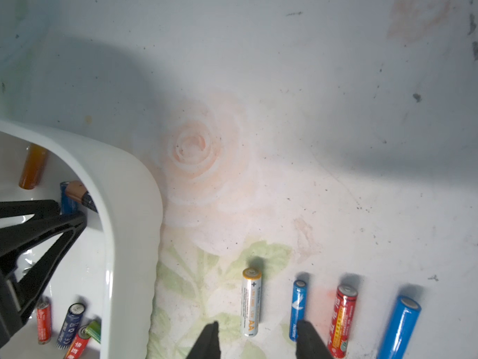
What's the distance between the gripper's fingertips and the white battery near (x=252, y=275)? Use meters. Answer in JSON. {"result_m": 0.079}
How much further along its pointing direction must the tool tip go to reach the level of the red battery near (x=347, y=294)? Use meters. Answer in JSON. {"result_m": 0.054}
how far left or right do the fingers have to go to be in line with the green battery near (x=94, y=326)
Use meters. Answer in JSON. Count right as positive. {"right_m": -0.150}
Is the blue battery near (x=407, y=308) leftward or rightward of the gripper? Answer in JSON. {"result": "right"}
Along the tool's pointing axis, how far past the tip is the green battery near (x=94, y=326)? Use meters. Answer in JSON. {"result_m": 0.084}
